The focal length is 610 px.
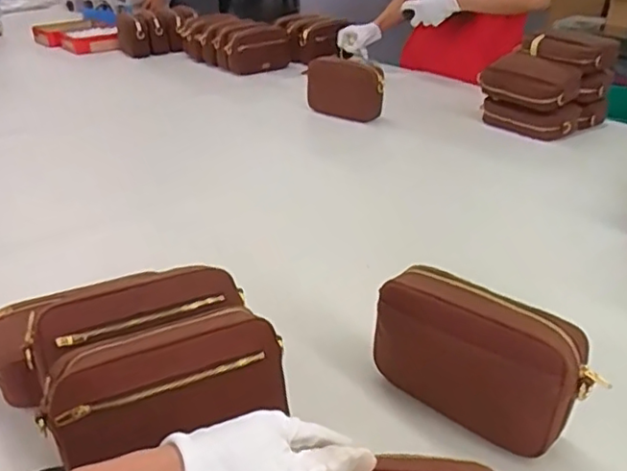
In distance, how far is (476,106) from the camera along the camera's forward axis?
4.620ft

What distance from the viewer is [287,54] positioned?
68.34 inches

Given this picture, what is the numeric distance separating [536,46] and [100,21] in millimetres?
1685

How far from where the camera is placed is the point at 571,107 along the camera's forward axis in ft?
3.939

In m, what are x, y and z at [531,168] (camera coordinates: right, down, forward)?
(0.388, -0.119, 1.089)

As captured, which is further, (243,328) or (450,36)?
(450,36)

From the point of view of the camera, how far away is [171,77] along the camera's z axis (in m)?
1.802

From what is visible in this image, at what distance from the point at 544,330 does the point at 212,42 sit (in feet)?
4.770

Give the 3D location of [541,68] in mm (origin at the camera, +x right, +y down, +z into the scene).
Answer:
(450, -329, 1209)

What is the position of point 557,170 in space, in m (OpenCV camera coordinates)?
(0.428, -0.114, 1.074)

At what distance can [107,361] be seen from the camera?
48.7 cm

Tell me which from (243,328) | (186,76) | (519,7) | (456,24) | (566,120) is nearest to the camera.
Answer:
(243,328)

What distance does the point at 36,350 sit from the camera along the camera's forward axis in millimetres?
546

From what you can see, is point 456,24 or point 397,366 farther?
point 456,24

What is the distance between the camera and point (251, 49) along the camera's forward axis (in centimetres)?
170.6

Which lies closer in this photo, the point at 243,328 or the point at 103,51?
the point at 243,328

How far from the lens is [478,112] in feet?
4.485

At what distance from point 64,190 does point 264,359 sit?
84.1 cm

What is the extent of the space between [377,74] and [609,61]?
18.60 inches

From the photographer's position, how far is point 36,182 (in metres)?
1.256

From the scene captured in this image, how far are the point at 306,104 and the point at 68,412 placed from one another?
110.2cm

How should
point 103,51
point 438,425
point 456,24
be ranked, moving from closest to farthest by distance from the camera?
point 438,425
point 456,24
point 103,51

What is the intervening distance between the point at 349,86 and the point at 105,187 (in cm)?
55.9
